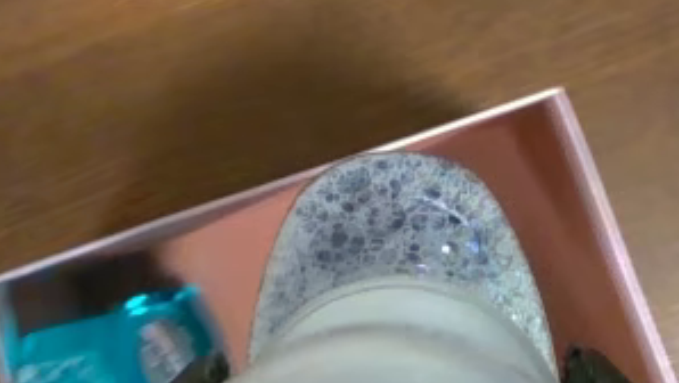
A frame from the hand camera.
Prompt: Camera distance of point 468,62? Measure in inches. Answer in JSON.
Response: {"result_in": 13.1}

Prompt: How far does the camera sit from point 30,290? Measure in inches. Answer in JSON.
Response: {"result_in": 9.7}

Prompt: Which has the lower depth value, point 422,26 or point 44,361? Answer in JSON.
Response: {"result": "point 44,361"}

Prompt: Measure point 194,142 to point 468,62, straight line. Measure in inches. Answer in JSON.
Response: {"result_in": 5.0}

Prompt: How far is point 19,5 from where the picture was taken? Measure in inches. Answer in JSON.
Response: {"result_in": 13.2}

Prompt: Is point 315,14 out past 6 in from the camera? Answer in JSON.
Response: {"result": true}

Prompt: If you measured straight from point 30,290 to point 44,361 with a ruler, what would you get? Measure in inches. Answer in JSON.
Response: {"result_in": 2.3}

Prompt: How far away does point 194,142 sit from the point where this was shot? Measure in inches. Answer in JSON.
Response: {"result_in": 13.0}

